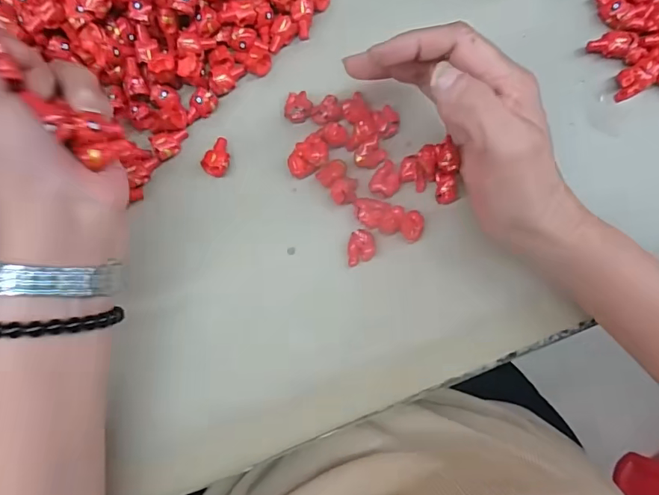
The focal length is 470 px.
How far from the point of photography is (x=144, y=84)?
31.6 cm

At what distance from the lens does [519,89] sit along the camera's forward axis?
0.235 m

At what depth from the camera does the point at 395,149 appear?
323 millimetres

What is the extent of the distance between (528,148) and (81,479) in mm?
277

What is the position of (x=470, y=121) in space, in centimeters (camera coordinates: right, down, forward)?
(6.9, -6.2, 22.8)

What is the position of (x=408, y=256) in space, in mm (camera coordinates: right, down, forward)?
(53, 6, 316)

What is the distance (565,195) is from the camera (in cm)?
24.7

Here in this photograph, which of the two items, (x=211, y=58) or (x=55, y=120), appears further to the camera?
(x=211, y=58)

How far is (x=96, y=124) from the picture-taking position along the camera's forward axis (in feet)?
0.798

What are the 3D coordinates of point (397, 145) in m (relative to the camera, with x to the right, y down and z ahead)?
(0.047, -0.071, 0.323)

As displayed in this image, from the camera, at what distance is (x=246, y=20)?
319mm

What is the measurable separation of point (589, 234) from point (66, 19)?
343 mm

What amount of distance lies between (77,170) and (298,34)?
7.17 inches

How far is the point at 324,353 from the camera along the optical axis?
1.031 ft

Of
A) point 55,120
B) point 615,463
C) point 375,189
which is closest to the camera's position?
point 55,120

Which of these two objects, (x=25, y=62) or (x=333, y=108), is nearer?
(x=25, y=62)

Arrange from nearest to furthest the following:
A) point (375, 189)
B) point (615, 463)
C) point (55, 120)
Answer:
point (55, 120) → point (375, 189) → point (615, 463)

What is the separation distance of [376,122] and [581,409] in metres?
0.983

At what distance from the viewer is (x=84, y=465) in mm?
246

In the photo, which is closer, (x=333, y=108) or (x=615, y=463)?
(x=333, y=108)

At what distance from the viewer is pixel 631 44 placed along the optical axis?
315 mm

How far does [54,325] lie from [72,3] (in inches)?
8.36

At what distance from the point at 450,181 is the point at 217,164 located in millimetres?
151
